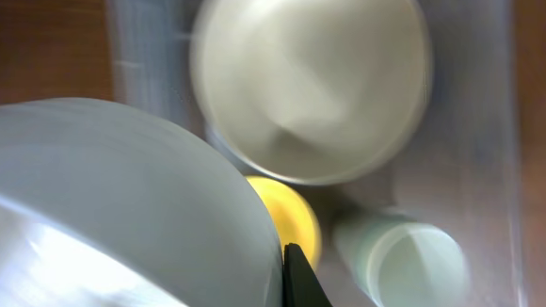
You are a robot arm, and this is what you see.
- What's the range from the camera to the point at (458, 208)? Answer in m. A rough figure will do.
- Approx. 0.37 meters.
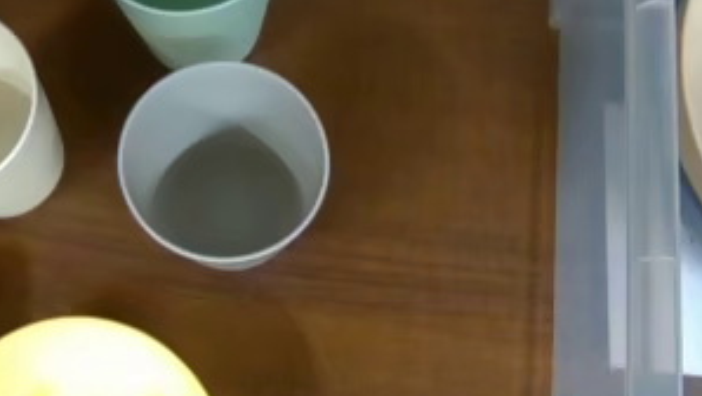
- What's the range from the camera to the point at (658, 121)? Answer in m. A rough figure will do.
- Approx. 0.24 meters.
